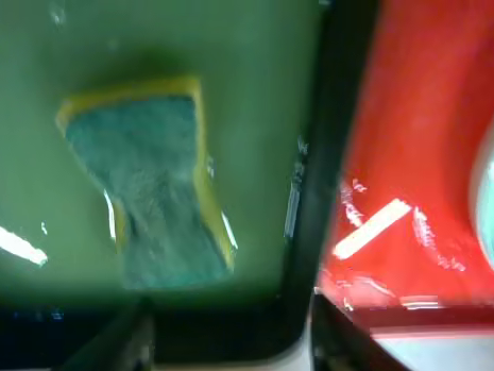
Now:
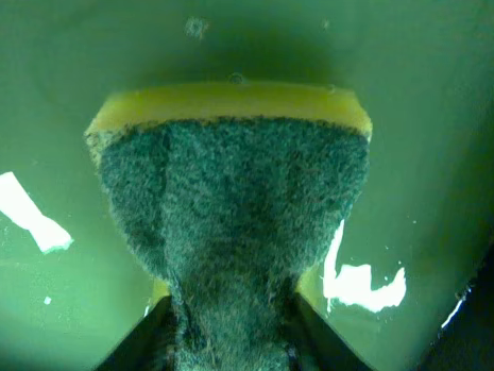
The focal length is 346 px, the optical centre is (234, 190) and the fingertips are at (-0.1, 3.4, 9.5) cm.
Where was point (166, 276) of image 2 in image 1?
[116, 195]
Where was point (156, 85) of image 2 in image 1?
[89, 90]
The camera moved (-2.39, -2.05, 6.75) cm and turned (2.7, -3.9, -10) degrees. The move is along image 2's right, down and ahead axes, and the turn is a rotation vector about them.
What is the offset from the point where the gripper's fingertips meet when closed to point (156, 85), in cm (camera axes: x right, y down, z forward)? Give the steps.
In image 1: (89, 90)
Lens distortion: small
With the camera's turn undone = (89, 90) rotated by (-2.7, 3.9, 10) degrees = (135, 89)
Parallax in x = 135 − 156 = -21 px
Pixels from centre = 135 − 234 = -99 px
Depth = (focal length × move right − pixels from centre × move ahead) ÷ parallax = (346 × (-2.39) − (-99) × 6.75) ÷ (-21) = (-826.94 − (-668.25)) ÷ (-21) = -158.69 ÷ (-21) = 7.6 cm
Right of the camera = (x − centre x) × depth ÷ focal length = (156 − 234) × 7.6 ÷ 346 = -1.7 cm
Down from the camera = (y − centre y) × depth ÷ focal length = (85 − 190) × 7.6 ÷ 346 = -2.3 cm
Offset = (right, down, depth) − fingertips = (-1.7, -2.3, 7.6) − (-0.1, 3.4, 9.5) = (-1.6, -5.7, -1.9) cm
Between the fingers? no
